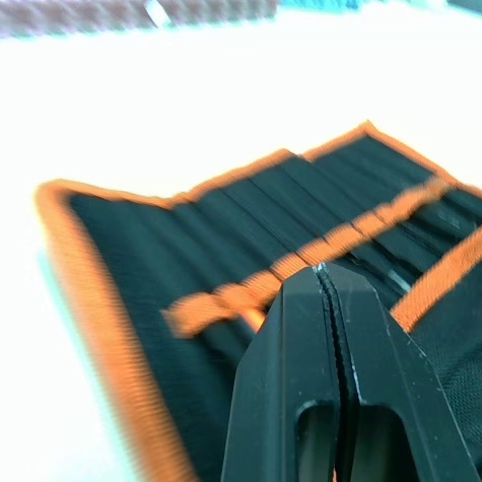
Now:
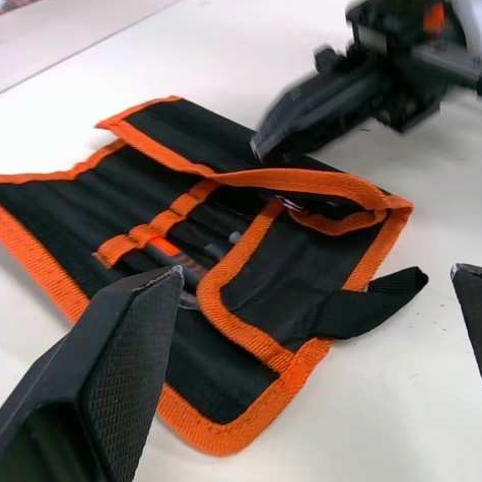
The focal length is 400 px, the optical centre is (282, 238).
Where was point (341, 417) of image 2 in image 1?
out of view
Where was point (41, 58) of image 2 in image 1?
[176, 64]
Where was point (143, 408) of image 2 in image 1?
on the gripper
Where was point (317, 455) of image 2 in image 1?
out of view
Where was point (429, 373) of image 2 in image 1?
out of view
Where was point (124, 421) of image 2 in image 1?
on the gripper
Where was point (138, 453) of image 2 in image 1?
on the gripper
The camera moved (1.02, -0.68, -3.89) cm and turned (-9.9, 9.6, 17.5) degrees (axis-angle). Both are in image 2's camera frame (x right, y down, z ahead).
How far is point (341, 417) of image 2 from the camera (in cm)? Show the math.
In image 1: out of view, so can't triangulate
Estimated depth ≈ 13.6 cm
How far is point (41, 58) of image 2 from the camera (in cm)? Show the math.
In image 1: (176, 64)
Lens distortion: small
Without the rotation = (176, 64) rotated by (9.9, -9.6, -17.5) degrees = (18, 17)
Shift in y = 17 − 58 = -41 px
Pixels from centre = 17 − 238 = -221 px
Depth = (focal length × move down − pixels from centre × move ahead) / shift = (400 × (-0.68) − (-221) × (-3.89)) / (-41) = (-272 − 859.69) / (-41) = -1131.69 / (-41) = 27.6 cm
